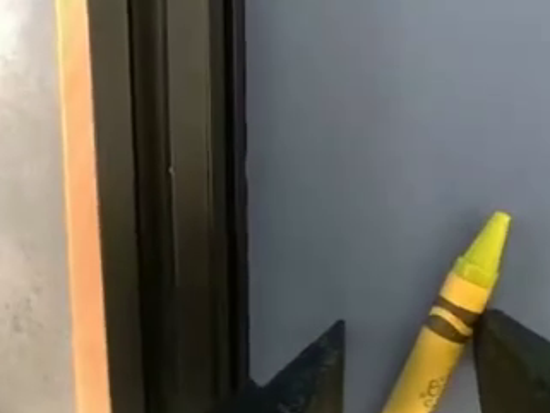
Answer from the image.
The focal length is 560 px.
- the yellow crayon at column 422, row 381 camera distance: 0.09 m
- measured distance the yellow crayon at column 422, row 381 to pixel column 530, row 343: 0.02 m
- pixel column 530, row 343 depth from viewpoint: 0.08 m
- pixel column 374, row 329 depth: 0.10 m
- pixel column 386, row 81 distance from viewpoint: 0.09 m
- 3D dist pixel column 134, row 244 to pixel column 386, row 81: 0.05 m
